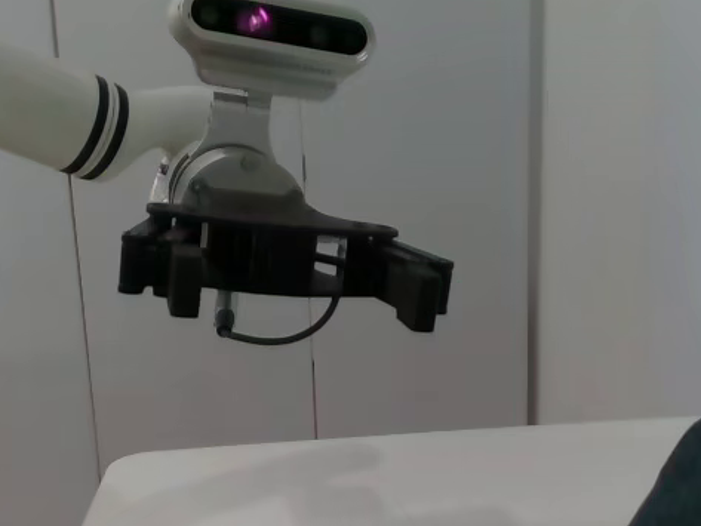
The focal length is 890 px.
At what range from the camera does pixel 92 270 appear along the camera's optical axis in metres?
1.44

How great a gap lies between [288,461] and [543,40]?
0.85 metres

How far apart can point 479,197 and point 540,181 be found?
97mm

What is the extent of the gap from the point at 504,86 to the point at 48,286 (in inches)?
30.49

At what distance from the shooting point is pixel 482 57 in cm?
134.8

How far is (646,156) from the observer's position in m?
0.98

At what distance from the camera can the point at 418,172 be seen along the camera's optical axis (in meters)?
1.39

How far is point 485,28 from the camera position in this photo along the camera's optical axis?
134.0cm

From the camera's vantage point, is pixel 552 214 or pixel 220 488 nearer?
pixel 220 488

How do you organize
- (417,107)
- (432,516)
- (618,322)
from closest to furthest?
(432,516) < (618,322) < (417,107)

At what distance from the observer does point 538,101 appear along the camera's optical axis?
134.6 centimetres

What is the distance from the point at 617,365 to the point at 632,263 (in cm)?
13.9

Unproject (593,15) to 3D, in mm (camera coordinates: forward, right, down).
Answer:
(1119, 303, -309)

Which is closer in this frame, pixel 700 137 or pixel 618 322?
pixel 700 137

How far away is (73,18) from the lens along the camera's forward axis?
53.51 inches

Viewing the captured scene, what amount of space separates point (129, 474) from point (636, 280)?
2.050 ft

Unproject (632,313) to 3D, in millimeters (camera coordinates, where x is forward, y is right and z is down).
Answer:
(1047, 333, 60)

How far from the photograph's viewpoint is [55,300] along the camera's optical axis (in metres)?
1.45

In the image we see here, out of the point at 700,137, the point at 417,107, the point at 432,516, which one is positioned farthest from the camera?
the point at 417,107

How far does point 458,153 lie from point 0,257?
2.390 ft

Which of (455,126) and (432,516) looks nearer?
(432,516)

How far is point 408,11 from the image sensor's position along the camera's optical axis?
1.34m

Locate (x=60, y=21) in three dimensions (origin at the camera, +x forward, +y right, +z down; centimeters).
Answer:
(136.1, -42.3, -35.3)
